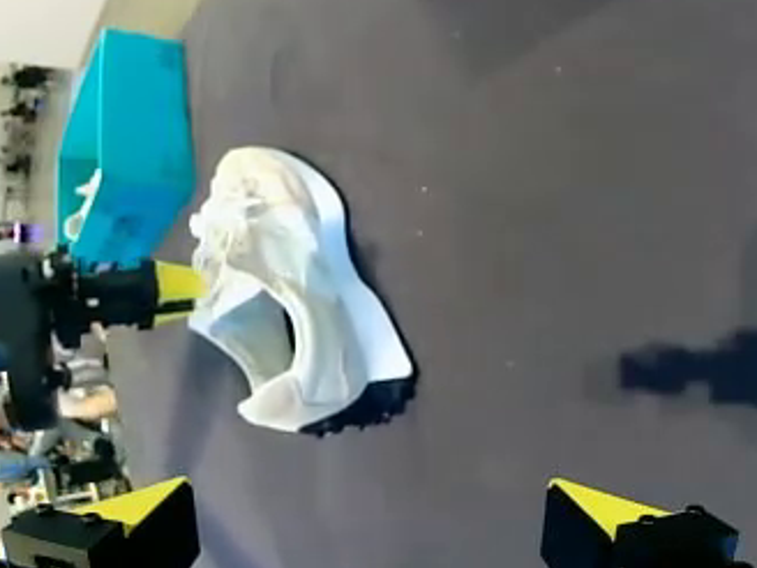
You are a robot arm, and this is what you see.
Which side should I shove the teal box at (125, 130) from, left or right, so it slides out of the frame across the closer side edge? Right
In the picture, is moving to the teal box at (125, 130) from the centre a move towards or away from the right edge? Away from
